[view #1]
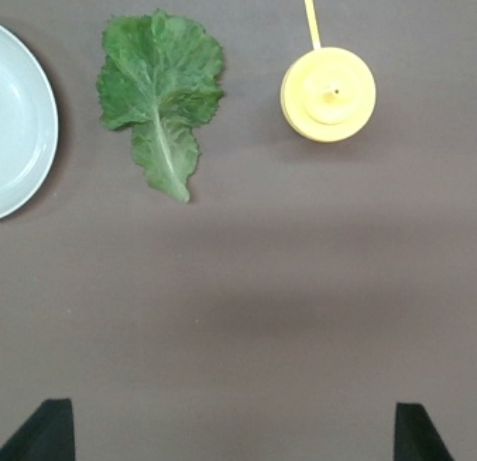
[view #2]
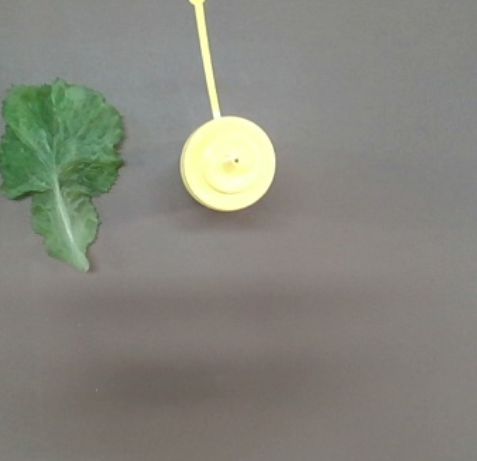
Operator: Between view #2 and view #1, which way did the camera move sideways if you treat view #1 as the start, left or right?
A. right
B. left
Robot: A
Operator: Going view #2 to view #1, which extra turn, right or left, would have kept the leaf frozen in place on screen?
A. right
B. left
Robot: A
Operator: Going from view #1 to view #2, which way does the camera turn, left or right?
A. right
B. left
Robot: A
